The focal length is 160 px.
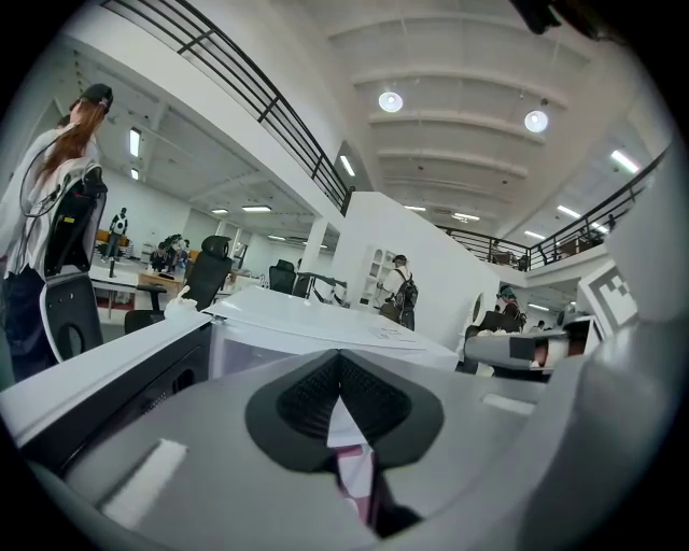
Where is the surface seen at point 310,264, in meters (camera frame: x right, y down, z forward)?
(-0.675, -0.209, 3.451)

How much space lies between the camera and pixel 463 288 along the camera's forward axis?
2.777 metres

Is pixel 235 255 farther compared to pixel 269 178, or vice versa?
pixel 235 255

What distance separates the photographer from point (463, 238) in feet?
13.832

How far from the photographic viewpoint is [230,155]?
1.997m

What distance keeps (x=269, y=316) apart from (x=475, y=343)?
0.814 ft

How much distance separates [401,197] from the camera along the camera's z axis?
210.81 inches

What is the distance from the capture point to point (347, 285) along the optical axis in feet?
11.823

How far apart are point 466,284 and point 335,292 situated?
2.640m

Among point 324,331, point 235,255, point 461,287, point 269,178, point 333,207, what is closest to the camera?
point 324,331

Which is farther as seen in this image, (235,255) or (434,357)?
(235,255)

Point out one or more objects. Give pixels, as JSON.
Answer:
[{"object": "door", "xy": [108, 381]}, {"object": "microwave", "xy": [313, 320]}]

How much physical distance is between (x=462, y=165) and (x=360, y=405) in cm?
563.0

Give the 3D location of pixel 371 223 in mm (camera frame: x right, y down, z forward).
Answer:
(703, -1194, 3711)

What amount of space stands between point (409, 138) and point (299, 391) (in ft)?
17.758

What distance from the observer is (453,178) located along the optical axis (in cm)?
396.2

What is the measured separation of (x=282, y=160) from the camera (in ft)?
7.208

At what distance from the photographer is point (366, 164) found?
14.569 feet
